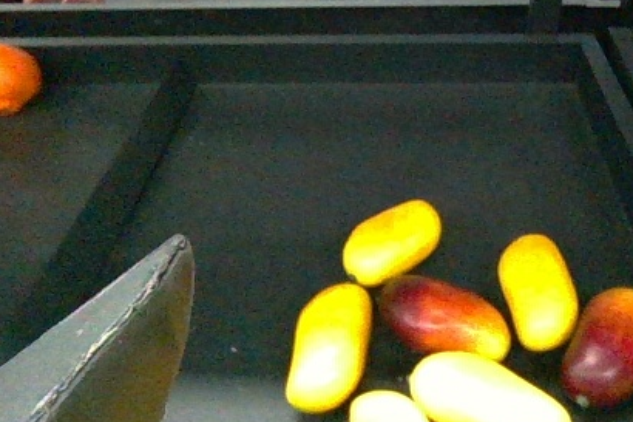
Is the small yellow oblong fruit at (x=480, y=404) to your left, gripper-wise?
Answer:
No.
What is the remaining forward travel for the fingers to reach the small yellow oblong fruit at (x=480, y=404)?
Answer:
21 cm.
